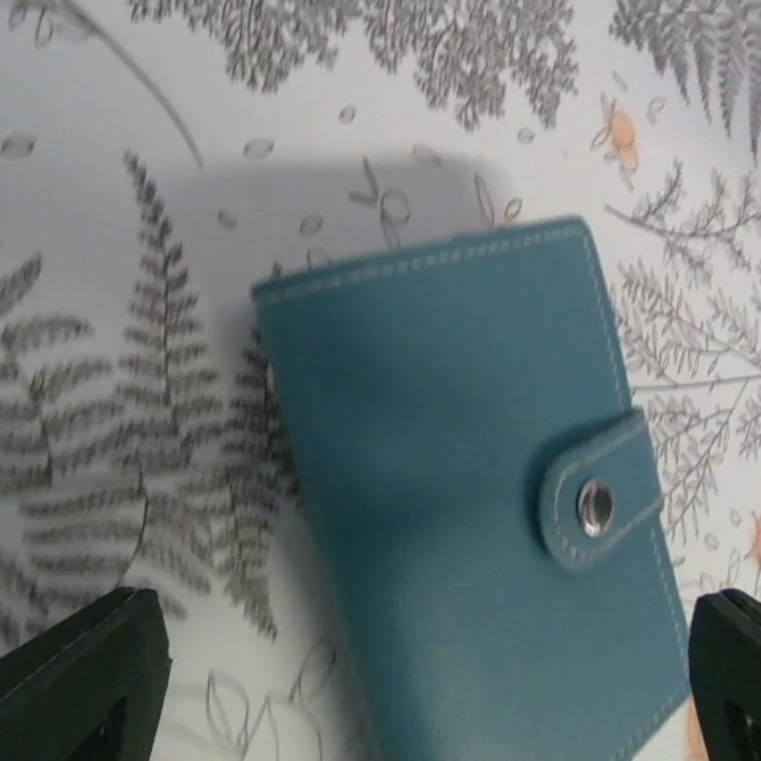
Q: After turning this image 90 degrees to the right, is the little silver button at column 593, row 500 in the bottom or top half?
A: bottom
Q: Cropping away the half of the image without the little silver button at column 593, row 500, which half would be kept, left or right?
A: right
